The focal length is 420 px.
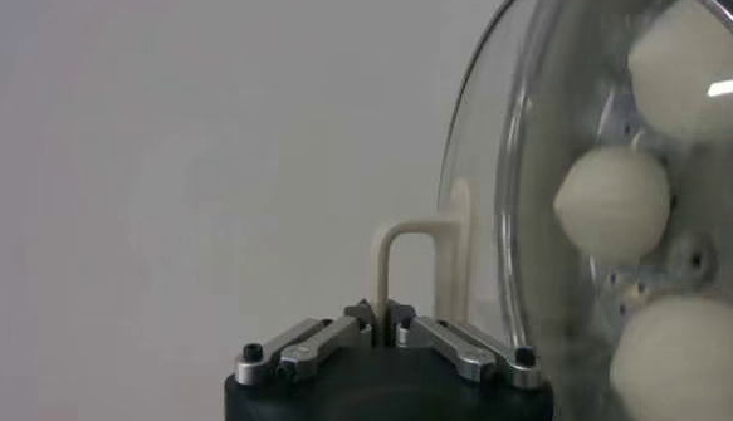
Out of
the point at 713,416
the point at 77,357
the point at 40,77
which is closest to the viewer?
the point at 713,416

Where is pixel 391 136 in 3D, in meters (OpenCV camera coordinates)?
(0.030, -0.090, 0.501)

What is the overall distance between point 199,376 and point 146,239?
0.190 metres

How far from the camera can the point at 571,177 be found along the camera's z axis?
278 millimetres

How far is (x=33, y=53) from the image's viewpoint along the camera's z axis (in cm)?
47.3

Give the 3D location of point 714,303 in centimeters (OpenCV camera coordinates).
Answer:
(16.8, 4.5, 20.0)

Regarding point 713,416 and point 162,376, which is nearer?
point 713,416

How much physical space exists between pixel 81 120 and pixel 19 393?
37.6 centimetres

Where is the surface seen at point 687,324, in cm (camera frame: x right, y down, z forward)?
(14.9, 5.3, 19.2)

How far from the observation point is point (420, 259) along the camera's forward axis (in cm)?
51.9

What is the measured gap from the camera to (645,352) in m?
0.197

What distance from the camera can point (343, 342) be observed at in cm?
18.1

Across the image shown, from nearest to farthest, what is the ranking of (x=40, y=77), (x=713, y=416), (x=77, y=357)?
(x=713, y=416)
(x=40, y=77)
(x=77, y=357)

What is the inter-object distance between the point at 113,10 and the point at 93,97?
10.2cm

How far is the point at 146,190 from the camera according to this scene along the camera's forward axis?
1.649 feet

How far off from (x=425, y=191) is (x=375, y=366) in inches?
14.36

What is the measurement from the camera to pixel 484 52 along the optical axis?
0.473 meters

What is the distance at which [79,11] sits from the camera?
1.525 feet

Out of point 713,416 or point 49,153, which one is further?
point 49,153

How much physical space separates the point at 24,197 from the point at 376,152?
0.441 m

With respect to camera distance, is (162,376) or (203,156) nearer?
(203,156)

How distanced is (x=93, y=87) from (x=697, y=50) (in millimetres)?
562

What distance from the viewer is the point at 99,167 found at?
1.633 ft
